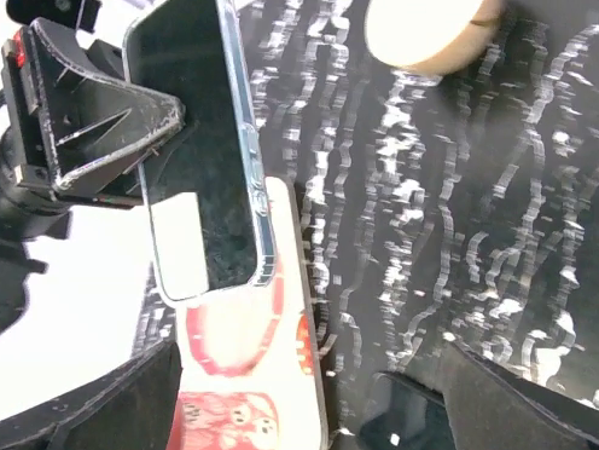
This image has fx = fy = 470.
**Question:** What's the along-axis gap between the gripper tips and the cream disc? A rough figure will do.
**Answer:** 33 centimetres

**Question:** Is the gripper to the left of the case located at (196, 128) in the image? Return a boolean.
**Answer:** false

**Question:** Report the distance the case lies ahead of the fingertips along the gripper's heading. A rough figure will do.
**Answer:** 11 centimetres

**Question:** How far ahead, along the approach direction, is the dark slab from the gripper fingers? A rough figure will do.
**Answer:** 8 centimetres

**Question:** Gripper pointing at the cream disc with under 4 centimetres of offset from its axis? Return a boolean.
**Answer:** false

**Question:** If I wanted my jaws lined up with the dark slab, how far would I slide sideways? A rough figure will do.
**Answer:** right by 8 centimetres

